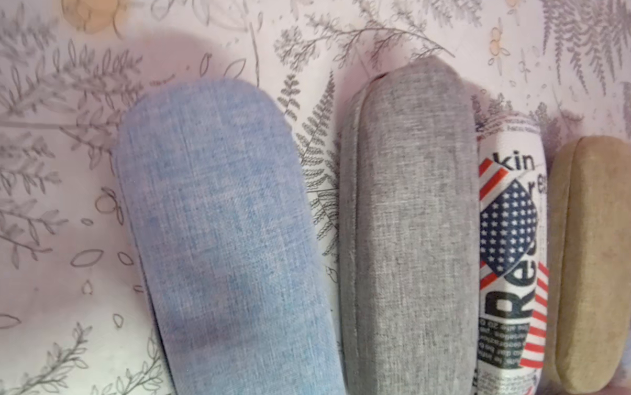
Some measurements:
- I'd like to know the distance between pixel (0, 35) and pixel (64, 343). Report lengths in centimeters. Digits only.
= 9.7
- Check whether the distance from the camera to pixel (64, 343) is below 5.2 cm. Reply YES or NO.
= NO.
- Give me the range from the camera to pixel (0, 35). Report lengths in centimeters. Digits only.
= 9.7
